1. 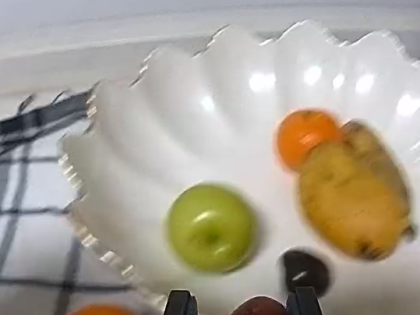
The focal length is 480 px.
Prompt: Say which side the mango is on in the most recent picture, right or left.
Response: right

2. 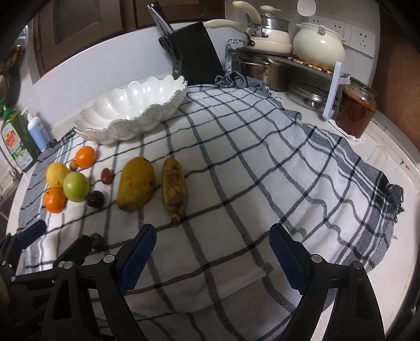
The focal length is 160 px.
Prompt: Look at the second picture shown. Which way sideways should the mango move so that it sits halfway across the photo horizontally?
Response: right

